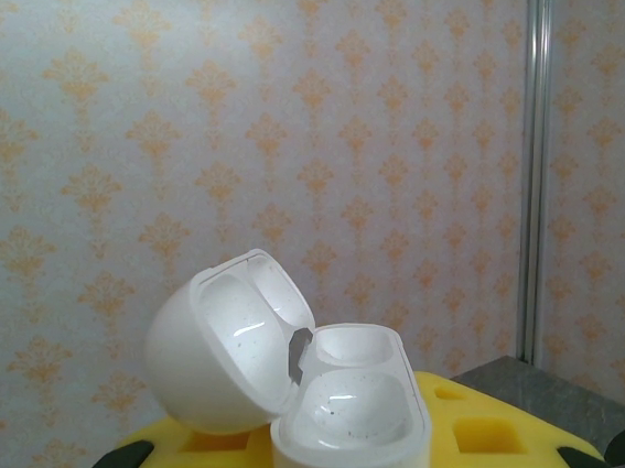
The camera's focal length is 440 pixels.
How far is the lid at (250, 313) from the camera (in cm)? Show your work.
Real size ≈ 2.5 cm
Edge pixels: (223, 265), (296, 392)
Size in the image = √((296 − 223)² + (392 − 265)²) = 146 px
Depth = focal length × real size / size in the image = 440 × 2.5 / 146 = 7.5 cm
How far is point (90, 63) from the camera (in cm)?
46.9
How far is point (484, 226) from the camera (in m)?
0.844
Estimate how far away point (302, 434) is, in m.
0.061
